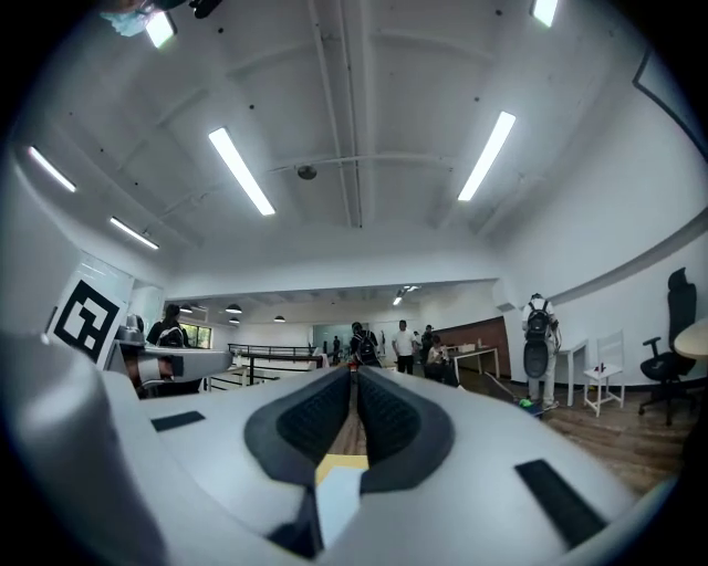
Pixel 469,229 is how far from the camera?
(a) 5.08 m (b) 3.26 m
b
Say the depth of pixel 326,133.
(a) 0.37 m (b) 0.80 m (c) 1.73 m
c
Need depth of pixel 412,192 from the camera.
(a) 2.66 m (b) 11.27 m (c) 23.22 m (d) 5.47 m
a
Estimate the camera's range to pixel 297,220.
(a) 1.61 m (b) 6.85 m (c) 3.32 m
c
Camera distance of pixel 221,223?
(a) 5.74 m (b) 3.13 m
b
